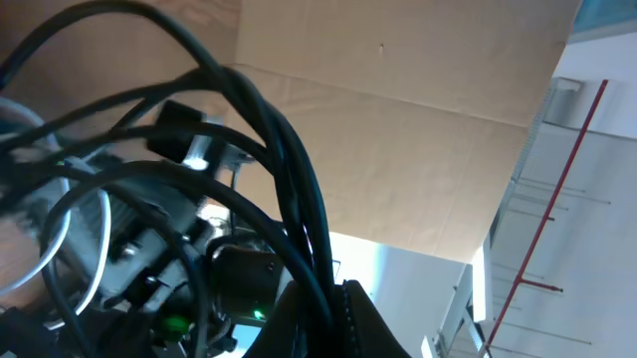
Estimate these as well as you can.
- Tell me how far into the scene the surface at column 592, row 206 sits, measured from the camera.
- about 2.83 meters
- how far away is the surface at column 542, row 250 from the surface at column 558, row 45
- about 2.87 meters
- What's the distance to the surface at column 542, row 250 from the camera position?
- about 2.98 meters
